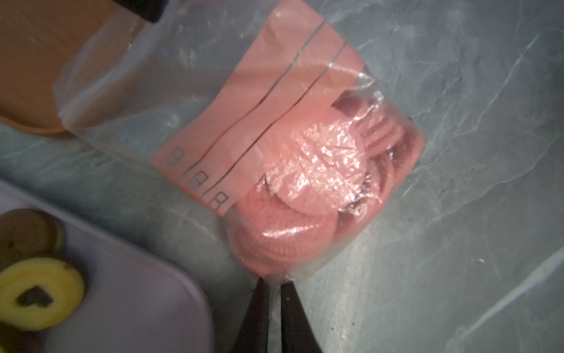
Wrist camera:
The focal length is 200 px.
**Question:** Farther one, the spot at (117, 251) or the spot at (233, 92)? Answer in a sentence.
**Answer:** Between the spot at (117, 251) and the spot at (233, 92), the greater distance from the camera belongs to the spot at (117, 251).

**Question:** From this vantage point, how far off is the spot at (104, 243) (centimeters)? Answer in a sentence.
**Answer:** The image puts the spot at (104, 243) at a depth of 10.2 cm.

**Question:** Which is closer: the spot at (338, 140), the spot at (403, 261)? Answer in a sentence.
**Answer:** In this photo, of the spot at (338, 140) and the spot at (403, 261), the one closer to the camera is the spot at (338, 140).

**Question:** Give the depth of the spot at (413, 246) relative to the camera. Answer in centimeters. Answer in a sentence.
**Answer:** The range from the camera to the spot at (413, 246) is 11.7 cm.

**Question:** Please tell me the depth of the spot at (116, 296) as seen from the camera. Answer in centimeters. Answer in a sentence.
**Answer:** From the viewpoint of this photo, the spot at (116, 296) is 9.8 cm away.

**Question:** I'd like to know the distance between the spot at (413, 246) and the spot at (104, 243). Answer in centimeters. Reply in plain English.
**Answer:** Straight-line distance, the spot at (413, 246) to the spot at (104, 243): 17.1 cm.

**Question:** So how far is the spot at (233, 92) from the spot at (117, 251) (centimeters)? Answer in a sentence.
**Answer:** Measured point to point, the spot at (233, 92) and the spot at (117, 251) are 9.7 cm apart.

